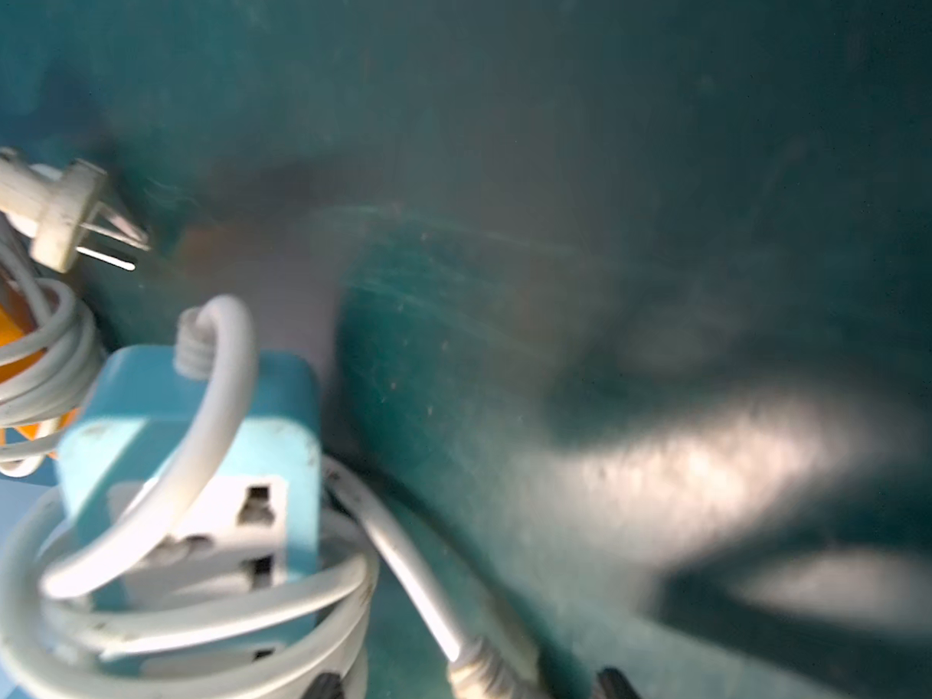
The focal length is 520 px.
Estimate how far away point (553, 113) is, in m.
0.069
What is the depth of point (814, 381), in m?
0.063
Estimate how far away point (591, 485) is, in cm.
9.3
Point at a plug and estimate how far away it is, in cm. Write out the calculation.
Pixel: (55, 204)
Edge pixels: (31, 243), (102, 170)
Apparent size = √((102 − 31)² + (243 − 170)²) = 102 px
True size ≈ 2.9 cm
Depth = focal length × true size / apparent size = 520 × 2.9 / 102 = 14.8 cm
